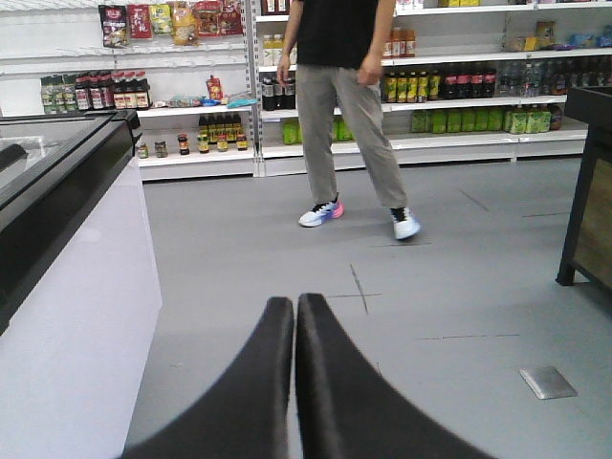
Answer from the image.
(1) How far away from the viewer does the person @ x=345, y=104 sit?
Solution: Depth: 81.7 inches.
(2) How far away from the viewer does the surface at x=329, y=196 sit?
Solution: Depth: 97.4 inches.
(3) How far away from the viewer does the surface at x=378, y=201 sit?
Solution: Depth: 107.3 inches.
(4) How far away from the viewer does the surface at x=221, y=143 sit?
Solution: Depth: 128.5 inches.
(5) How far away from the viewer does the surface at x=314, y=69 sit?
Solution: Depth: 83.2 inches.
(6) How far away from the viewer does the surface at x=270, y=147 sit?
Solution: Depth: 131.3 inches.
